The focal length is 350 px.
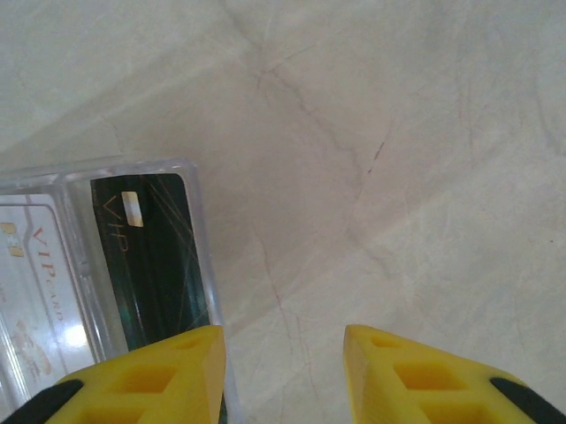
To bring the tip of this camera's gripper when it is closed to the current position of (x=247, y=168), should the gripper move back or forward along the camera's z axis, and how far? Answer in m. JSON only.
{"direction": "forward", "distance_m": 0.063}

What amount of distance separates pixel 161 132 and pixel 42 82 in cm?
4.5

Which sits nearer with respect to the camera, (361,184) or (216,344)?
(216,344)

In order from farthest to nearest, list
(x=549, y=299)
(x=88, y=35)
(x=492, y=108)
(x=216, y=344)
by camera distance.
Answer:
1. (x=549, y=299)
2. (x=492, y=108)
3. (x=88, y=35)
4. (x=216, y=344)

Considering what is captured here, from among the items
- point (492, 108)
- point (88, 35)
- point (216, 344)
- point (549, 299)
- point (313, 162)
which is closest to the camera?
point (216, 344)

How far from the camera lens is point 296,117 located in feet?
0.518

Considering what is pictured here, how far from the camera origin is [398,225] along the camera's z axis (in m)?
0.186

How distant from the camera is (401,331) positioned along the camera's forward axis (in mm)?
201

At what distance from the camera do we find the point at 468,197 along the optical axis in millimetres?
196

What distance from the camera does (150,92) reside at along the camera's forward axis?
138mm

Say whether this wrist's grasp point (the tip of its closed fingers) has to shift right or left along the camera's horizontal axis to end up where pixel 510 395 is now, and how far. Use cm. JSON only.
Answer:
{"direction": "right", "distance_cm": 3.7}

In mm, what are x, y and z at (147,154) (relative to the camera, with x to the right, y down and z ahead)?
(-54, -24, 142)

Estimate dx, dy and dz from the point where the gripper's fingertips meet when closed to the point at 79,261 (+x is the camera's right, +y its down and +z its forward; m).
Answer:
(-0.058, -0.021, 0.004)

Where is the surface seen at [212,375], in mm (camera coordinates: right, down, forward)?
(-15, 37, 79)

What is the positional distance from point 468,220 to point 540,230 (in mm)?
61

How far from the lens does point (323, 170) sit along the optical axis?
16.7cm

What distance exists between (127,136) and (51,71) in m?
0.034

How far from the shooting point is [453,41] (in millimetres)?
175

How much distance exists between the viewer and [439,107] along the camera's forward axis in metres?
0.179

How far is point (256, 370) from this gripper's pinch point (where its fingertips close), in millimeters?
96

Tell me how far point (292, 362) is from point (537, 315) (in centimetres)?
17.6

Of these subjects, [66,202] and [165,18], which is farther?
[165,18]

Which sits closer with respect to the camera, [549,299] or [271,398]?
[271,398]

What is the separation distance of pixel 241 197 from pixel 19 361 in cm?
11.1

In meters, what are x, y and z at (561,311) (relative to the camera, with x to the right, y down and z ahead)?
(0.197, 0.068, 0.240)

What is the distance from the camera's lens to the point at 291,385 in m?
0.185

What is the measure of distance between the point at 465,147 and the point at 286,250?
0.114 metres
